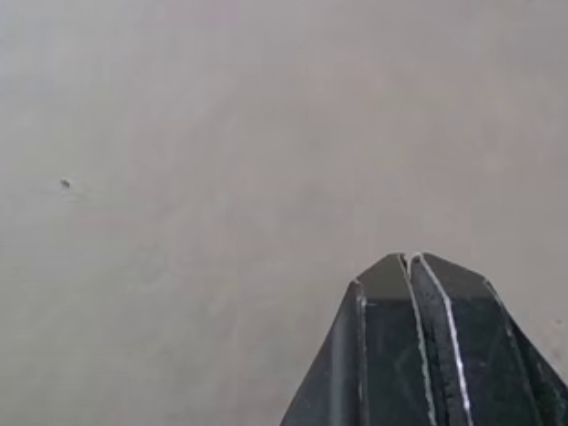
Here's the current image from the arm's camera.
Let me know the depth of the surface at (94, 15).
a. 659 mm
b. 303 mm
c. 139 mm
c.
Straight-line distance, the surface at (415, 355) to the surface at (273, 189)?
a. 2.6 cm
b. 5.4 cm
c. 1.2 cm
b.
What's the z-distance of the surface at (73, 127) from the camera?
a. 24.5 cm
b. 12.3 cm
b.
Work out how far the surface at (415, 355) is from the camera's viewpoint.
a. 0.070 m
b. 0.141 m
a.
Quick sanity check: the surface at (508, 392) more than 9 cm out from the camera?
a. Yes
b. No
b.
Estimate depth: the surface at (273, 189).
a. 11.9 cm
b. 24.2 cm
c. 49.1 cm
a.
